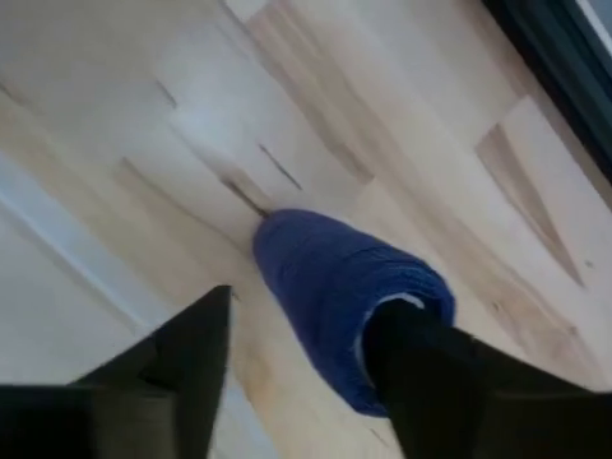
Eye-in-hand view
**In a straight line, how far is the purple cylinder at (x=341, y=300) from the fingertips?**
The fingertips are 0.019 metres from the purple cylinder at (x=341, y=300).

